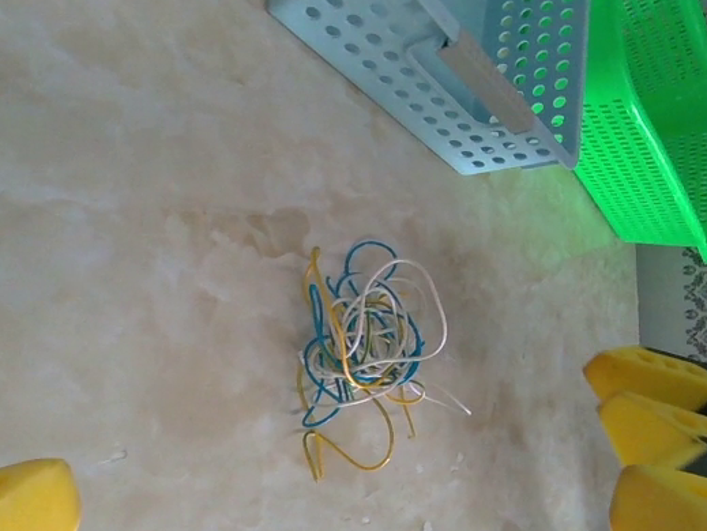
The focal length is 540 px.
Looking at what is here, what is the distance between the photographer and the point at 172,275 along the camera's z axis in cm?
22.6

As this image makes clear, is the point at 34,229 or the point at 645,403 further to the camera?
the point at 645,403

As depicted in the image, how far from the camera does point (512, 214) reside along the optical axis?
46.1cm

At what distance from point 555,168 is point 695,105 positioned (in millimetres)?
296

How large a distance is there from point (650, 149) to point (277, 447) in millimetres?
382

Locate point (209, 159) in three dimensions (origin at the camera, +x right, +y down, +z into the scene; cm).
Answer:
(-6.6, -4.8, 24.6)

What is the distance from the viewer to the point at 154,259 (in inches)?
8.72

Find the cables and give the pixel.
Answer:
(363, 345)

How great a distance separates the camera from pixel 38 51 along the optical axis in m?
0.20

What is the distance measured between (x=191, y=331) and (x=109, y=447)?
0.06 m

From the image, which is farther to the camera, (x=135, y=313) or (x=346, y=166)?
(x=346, y=166)

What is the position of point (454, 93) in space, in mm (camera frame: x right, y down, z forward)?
(58, -99, 315)

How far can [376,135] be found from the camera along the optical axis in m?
0.34

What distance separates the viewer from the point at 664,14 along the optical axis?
0.61 m

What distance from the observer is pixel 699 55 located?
646 mm

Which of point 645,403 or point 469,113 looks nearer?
point 645,403

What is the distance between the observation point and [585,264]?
1.872 ft

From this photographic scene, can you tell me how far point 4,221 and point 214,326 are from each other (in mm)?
92
